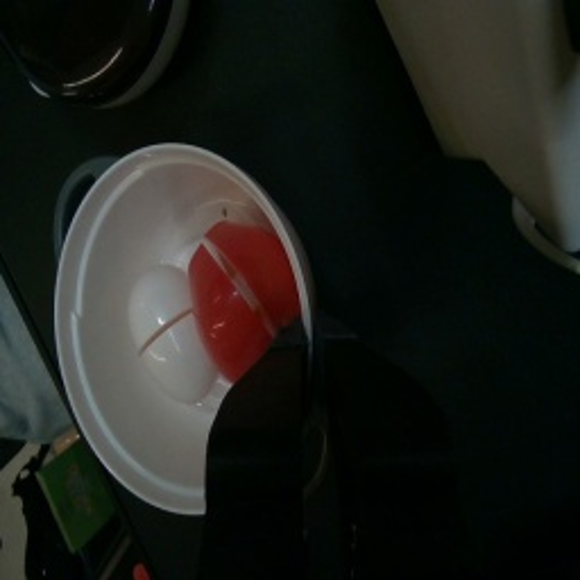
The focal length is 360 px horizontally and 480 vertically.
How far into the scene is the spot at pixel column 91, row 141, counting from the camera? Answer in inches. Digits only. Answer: 7.5
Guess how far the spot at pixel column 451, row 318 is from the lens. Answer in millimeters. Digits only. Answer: 164
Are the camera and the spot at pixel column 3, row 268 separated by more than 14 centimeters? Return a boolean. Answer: True
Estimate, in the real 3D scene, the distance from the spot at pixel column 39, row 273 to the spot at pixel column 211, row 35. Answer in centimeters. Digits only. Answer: 14.8
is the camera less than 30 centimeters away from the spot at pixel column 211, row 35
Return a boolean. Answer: True
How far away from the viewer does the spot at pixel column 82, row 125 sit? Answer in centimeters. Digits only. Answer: 19.0
